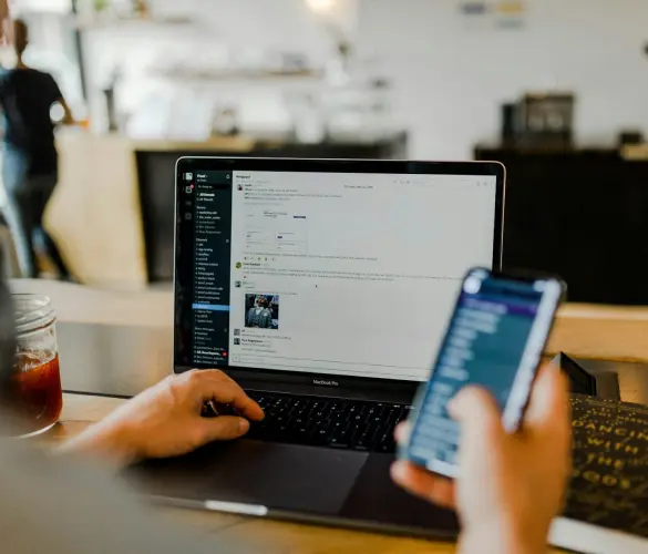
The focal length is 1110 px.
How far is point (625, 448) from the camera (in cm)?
81.5
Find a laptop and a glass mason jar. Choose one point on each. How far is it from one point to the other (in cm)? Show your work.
Laptop: pixel (319, 324), depth: about 98.5 cm
Glass mason jar: pixel (36, 365), depth: about 93.0 cm
Gap in the image plane: about 24.0 cm
Depth gap = 98.5 - 93.0 = 5.5 cm
Straight-line distance = sqrt(gap in the image plane^2 + depth gap^2) = sqrt(24.0^2 + 5.5^2) = 24.6 cm
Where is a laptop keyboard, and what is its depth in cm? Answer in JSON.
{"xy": [328, 421], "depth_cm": 93.6}
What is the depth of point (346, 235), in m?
0.981
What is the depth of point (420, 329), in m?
0.968
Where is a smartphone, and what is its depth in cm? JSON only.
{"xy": [483, 359], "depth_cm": 74.3}
